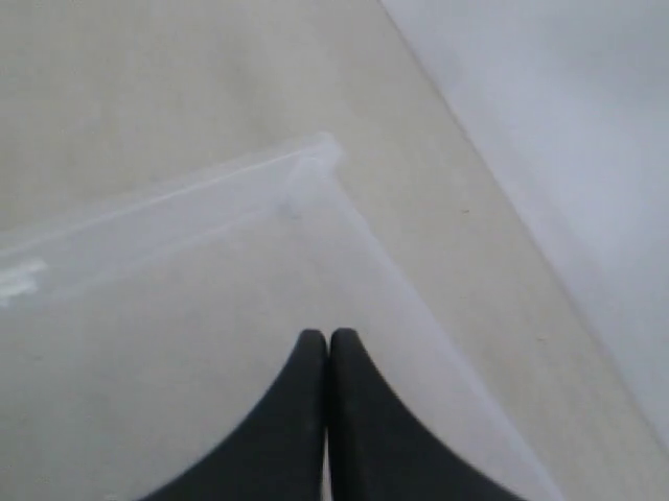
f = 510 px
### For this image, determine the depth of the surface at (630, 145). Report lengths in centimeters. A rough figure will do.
36 cm

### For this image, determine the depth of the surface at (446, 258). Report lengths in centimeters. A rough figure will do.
40 cm

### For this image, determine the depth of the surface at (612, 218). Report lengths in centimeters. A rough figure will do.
38 cm

